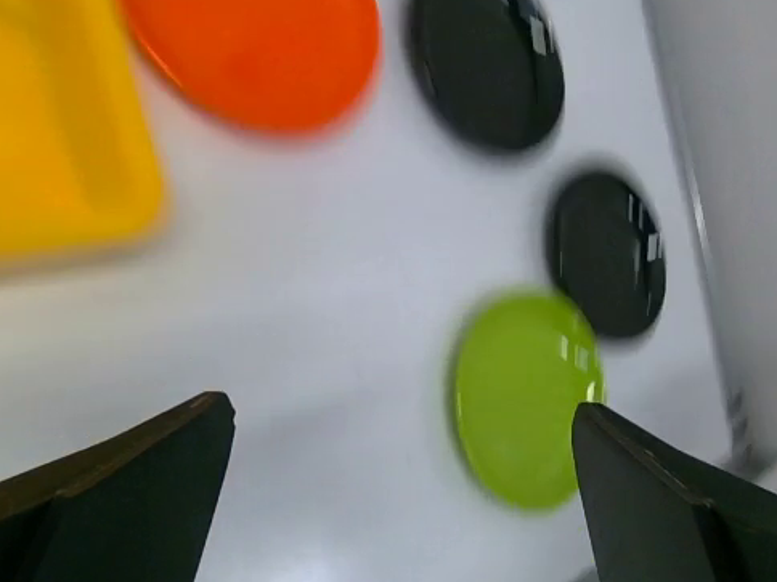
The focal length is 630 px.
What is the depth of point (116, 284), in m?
0.277
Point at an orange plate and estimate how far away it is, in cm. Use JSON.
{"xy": [265, 34], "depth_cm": 33.3}
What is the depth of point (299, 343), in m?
0.332
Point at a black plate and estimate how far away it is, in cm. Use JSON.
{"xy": [482, 50], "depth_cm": 44.3}
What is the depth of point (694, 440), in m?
0.592
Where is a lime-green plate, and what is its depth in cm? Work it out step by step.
Pixel: (528, 366)
Endpoints: (528, 292), (528, 509)
Apparent size = 509 - 292 = 217 px
Actual size ≈ 14.8 cm
Depth = focal length · actual size / apparent size = 630 · 14.8 / 217 = 43.0 cm
